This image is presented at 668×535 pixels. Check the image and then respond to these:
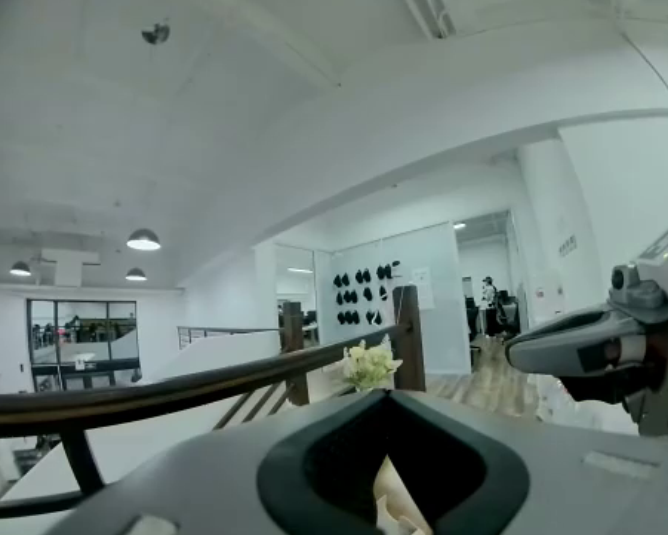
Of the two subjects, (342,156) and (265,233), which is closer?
(342,156)

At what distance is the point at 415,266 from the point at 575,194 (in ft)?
8.505

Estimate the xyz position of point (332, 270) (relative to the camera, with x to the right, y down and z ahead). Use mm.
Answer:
(-34, 58, 4602)

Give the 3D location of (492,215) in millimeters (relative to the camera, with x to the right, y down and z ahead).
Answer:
(2324, -834, 2773)

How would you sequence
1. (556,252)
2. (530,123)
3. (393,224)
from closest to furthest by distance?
(530,123) → (556,252) → (393,224)

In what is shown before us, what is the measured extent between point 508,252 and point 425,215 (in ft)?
5.425

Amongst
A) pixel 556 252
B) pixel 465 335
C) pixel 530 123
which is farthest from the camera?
pixel 465 335

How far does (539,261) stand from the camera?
2138mm

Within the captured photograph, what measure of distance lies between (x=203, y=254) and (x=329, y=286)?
2.439 m

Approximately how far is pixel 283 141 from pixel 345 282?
266.8 cm

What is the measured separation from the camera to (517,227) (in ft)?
7.866

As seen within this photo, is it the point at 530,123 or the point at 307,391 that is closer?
the point at 530,123

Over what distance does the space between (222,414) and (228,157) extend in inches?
131.11

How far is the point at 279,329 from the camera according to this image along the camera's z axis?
2.523 meters

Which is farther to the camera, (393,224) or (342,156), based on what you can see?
(393,224)

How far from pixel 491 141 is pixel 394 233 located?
256.3 cm

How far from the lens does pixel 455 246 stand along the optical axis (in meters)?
3.036

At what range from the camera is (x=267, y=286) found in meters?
3.415

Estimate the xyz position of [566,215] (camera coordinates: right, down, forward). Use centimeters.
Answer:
(170.5, -44.5, 110.6)

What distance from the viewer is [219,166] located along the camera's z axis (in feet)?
10.850

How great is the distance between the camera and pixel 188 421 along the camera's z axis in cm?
152.8

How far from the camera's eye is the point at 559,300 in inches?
56.67

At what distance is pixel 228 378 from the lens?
1.778 ft
